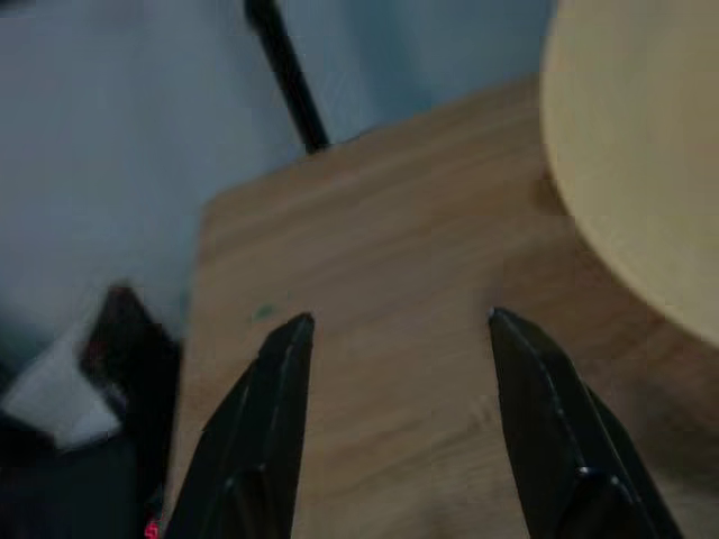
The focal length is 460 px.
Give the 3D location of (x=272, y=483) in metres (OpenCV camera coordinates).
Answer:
(-0.014, 0.033, 0.069)

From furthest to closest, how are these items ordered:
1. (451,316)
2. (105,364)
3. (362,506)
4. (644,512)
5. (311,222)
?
(105,364) → (311,222) → (451,316) → (362,506) → (644,512)

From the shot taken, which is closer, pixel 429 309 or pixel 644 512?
pixel 644 512

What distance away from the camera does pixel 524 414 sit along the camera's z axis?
0.277ft

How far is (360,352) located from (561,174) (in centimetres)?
17.9

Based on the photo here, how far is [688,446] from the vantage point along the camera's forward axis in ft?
0.66

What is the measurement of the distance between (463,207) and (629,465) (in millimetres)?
361

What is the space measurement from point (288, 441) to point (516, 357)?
1.80 inches

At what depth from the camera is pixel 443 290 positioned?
33.3 cm

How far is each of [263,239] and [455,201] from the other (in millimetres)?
201

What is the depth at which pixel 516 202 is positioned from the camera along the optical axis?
15.46 inches

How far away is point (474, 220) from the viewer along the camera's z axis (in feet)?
1.28

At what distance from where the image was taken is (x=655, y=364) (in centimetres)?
23.6

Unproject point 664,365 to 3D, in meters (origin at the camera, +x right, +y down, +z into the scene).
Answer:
(0.152, 0.050, 0.234)

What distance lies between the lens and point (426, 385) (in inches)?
10.63

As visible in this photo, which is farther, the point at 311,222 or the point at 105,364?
the point at 105,364

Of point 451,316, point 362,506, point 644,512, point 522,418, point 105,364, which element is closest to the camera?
point 644,512

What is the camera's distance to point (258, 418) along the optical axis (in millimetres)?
73

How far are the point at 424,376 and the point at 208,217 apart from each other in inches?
15.99

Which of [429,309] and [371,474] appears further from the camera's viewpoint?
[429,309]

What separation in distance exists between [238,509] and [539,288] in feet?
0.90

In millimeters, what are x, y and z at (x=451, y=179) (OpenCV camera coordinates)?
(85, -89, 459)

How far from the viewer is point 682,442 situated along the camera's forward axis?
0.20 meters
